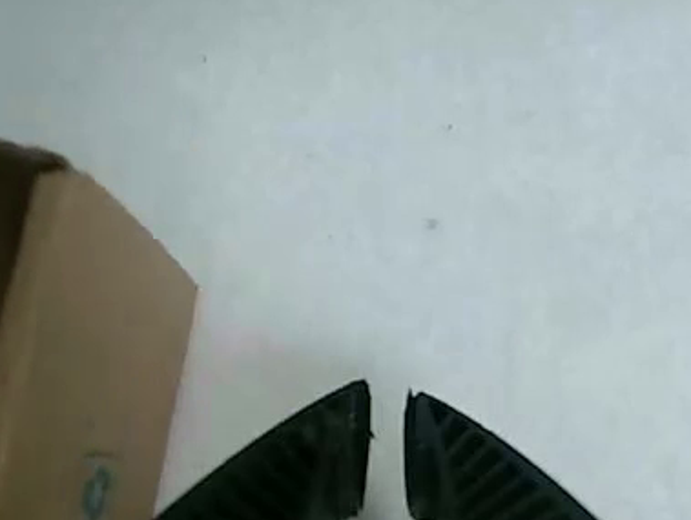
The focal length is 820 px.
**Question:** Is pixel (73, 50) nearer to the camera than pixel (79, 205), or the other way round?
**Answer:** pixel (79, 205)

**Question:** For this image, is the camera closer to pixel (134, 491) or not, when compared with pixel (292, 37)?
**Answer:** yes

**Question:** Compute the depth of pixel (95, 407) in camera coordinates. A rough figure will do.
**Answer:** 5 in

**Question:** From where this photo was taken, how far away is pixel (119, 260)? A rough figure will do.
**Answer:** 6 in

